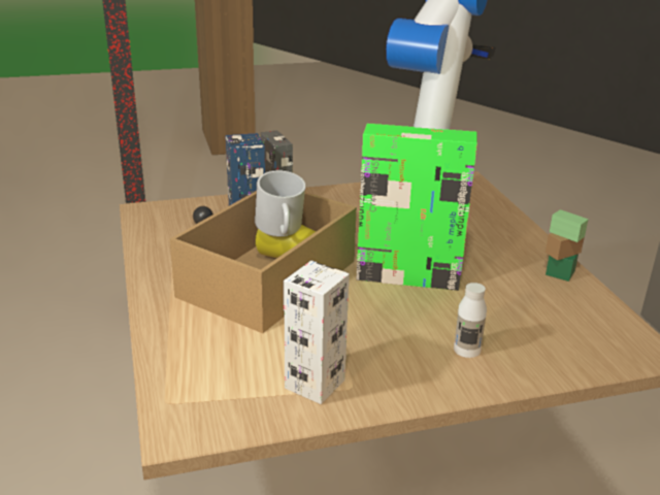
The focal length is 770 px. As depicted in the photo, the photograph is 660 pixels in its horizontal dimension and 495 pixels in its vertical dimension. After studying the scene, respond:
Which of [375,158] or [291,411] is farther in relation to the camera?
[375,158]

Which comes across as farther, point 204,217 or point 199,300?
point 204,217

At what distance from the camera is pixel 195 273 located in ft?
4.367

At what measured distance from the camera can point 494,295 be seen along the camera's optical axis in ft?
4.669

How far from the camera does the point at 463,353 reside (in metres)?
1.252

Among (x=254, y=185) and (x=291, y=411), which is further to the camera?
(x=254, y=185)

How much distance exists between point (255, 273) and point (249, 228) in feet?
0.934

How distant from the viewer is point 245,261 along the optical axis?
4.936 ft

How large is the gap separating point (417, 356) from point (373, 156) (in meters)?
0.353

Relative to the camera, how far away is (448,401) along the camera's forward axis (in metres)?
1.155

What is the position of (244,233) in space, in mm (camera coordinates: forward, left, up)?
(1511, 168, 27)

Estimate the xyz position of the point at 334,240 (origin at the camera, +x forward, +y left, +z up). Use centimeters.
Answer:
(142.4, -0.9, 1.2)

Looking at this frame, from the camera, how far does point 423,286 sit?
1.441 metres

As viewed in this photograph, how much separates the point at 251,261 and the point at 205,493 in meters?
0.851

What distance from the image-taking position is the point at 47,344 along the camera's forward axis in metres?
2.609

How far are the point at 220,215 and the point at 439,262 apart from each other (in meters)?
0.417

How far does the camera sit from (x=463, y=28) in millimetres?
1491
